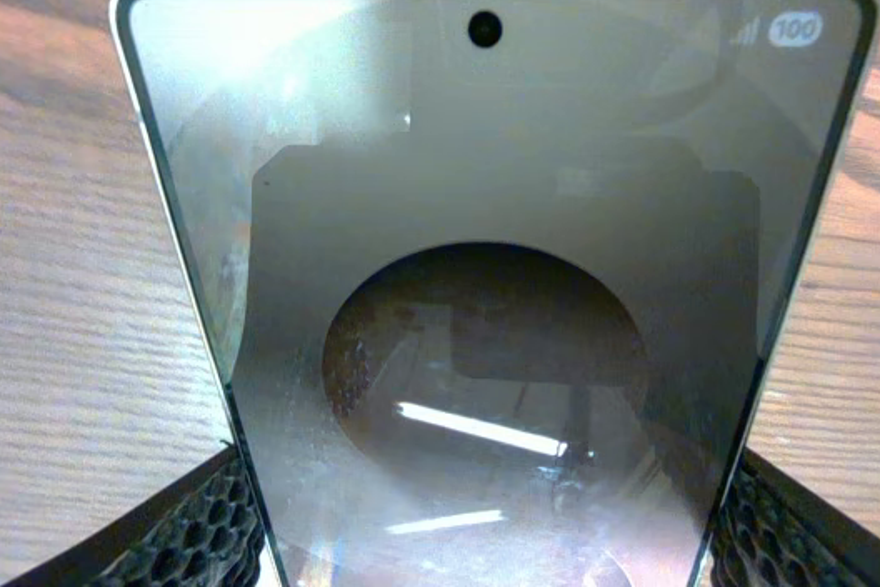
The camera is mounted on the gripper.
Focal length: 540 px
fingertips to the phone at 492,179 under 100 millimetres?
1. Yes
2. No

1

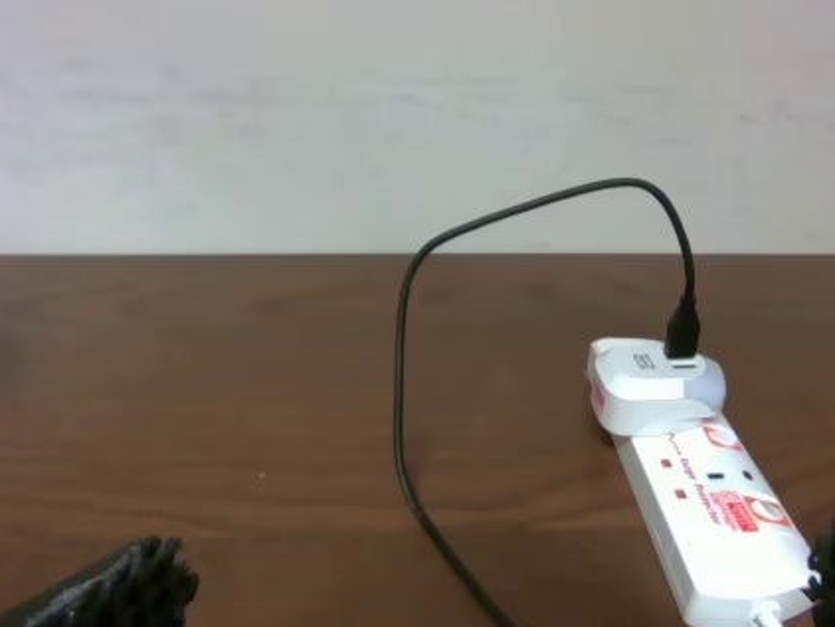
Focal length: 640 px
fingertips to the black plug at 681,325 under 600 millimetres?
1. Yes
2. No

1

